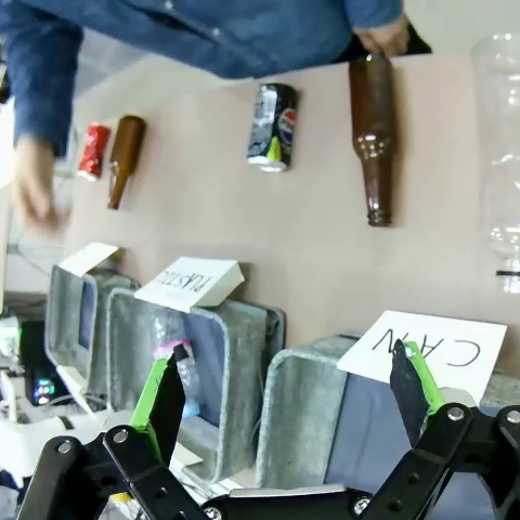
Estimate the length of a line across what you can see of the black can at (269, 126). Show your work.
Real size ≈ 5.5 cm
Opposite edges: (252, 124), (294, 130)
Apparent size = √((294 − 252)² + (130 − 124)²) = 42 px
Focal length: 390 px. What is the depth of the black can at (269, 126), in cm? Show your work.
Depth = focal length × real size ÷ apparent size = 390 × 5.5 ÷ 42 = 51.1 cm
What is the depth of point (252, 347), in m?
0.43
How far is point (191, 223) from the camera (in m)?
0.62
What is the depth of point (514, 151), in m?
0.31
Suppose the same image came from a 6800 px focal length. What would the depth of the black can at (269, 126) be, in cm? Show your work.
Depth = focal length × real size ÷ apparent size = 6800 × 5.5 ÷ 42 = 890.5 cm
